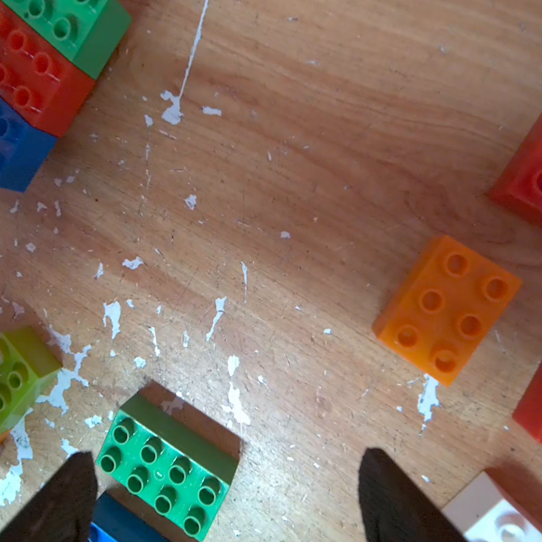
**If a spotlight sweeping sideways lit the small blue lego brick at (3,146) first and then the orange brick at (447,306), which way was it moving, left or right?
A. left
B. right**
B

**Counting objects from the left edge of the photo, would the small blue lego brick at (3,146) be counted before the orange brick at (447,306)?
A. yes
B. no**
A

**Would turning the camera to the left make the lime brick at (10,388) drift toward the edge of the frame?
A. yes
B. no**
B

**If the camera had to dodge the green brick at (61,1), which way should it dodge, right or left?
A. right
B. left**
A

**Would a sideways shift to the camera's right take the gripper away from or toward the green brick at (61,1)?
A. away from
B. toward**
A

